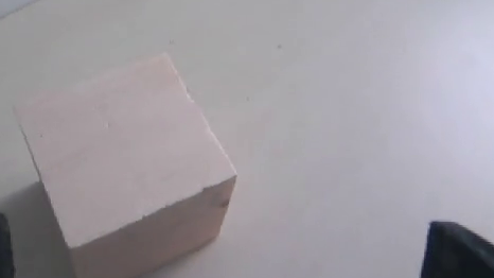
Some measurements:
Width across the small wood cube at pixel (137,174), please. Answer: I'd estimate 7.8 cm.
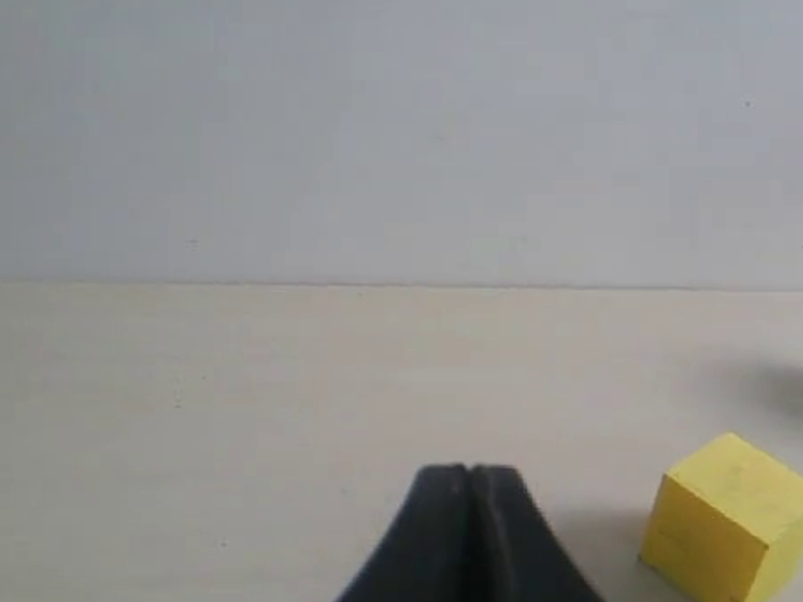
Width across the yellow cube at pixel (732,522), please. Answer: I'd estimate 8.5 cm.
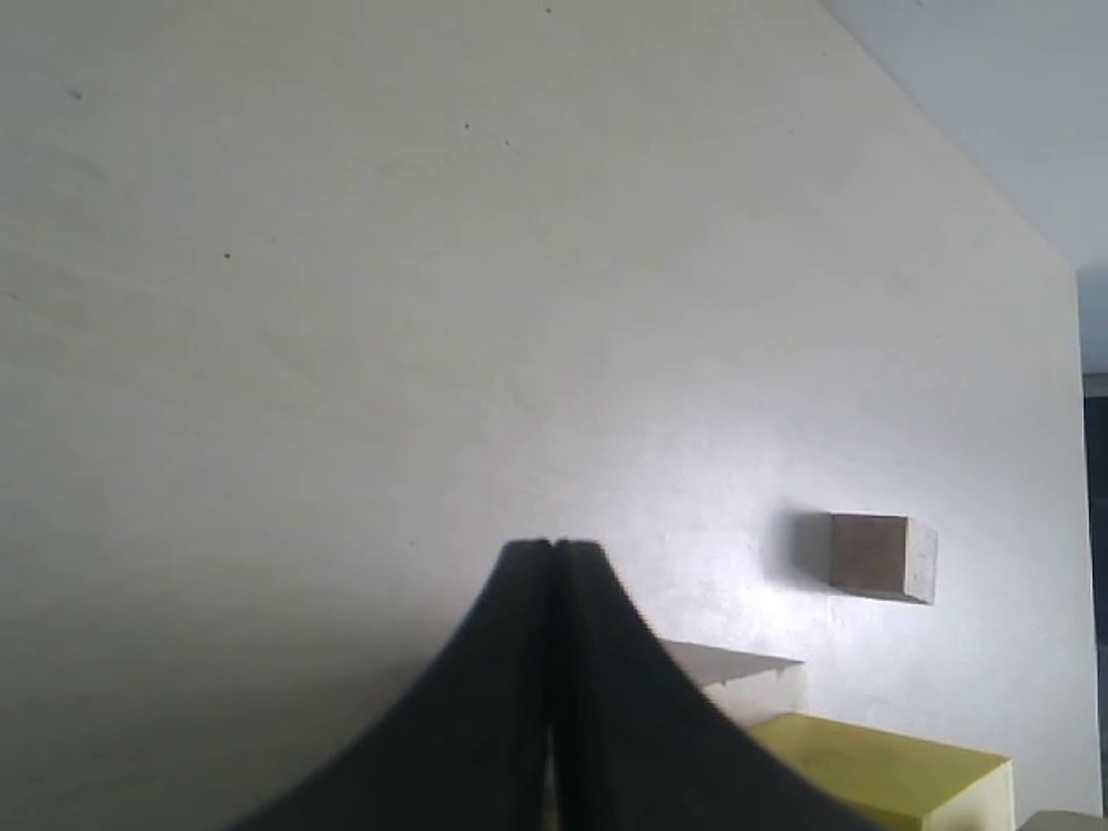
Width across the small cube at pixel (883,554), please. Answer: I'd estimate 5.5 cm.
